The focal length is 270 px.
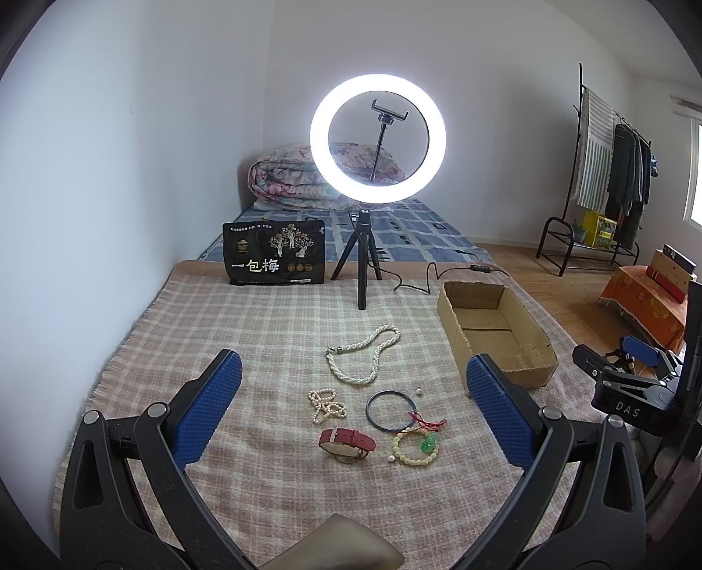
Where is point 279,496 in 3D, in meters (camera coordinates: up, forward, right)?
(-0.244, 0.218, -0.080)

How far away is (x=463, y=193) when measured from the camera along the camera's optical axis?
1.769 m

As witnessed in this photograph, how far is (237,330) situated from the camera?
0.460 meters

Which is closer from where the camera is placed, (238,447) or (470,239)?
(238,447)

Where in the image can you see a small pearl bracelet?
(327, 406)

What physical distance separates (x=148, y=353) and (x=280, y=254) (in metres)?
0.354

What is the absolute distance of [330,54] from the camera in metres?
1.255

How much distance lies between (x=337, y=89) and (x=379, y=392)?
500 mm

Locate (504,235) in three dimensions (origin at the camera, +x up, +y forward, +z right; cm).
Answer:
(34.0, 195.1, 124.8)

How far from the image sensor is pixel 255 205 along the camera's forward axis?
120.3cm

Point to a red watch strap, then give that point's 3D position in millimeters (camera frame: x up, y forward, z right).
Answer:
(349, 439), at (-173, 250, -3)

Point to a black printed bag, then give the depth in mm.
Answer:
(274, 259), 594 mm

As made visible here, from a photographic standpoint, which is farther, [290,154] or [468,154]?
[468,154]

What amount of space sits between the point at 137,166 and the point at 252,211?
0.820m

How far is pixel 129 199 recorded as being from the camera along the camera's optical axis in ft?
1.305

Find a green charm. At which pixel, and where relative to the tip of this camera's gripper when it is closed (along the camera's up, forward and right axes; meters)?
(430, 443), offset (-0.179, 0.160, 0.101)

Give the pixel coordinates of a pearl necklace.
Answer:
(364, 355)

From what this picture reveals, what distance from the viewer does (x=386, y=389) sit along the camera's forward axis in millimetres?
374

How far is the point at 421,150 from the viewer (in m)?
1.607

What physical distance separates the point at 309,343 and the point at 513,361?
372 millimetres

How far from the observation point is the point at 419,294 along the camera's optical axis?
24.37 inches

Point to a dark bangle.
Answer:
(391,410)

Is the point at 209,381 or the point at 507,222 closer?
the point at 209,381
